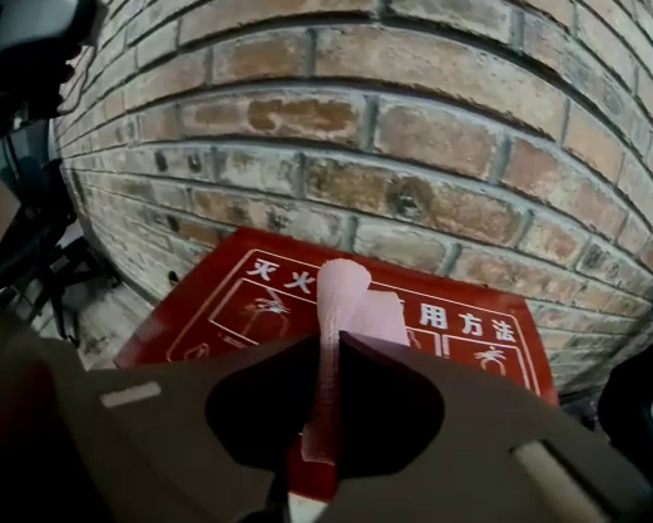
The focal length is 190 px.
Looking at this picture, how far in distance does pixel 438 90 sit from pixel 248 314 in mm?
240

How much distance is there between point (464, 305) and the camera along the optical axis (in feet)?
0.510

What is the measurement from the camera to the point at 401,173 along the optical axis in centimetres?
15.6

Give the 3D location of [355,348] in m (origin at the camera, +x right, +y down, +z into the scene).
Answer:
(0.014, 0.042, 0.087)

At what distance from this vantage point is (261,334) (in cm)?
13.1

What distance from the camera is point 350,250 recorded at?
221mm

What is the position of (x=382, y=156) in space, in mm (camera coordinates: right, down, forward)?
(51, -96, 152)

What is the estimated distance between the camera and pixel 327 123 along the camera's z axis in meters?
0.148

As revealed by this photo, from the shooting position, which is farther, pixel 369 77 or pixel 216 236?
pixel 216 236

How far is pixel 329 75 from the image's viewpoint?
12.1cm

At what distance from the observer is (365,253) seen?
21.9cm

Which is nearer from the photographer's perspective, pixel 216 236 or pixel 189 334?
pixel 189 334

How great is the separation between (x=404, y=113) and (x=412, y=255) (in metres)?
0.144

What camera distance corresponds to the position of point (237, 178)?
8.11 inches

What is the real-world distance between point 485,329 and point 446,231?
0.103 meters

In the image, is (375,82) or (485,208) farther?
(485,208)

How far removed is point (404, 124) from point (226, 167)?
20.4 centimetres
